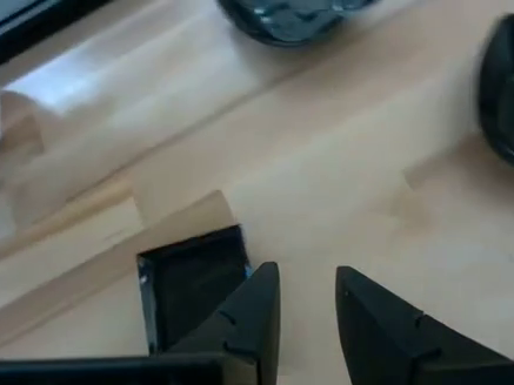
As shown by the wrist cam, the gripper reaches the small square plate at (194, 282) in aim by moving down.
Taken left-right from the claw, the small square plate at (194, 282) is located 5.4cm left.
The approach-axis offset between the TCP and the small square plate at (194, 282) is 8.2cm.
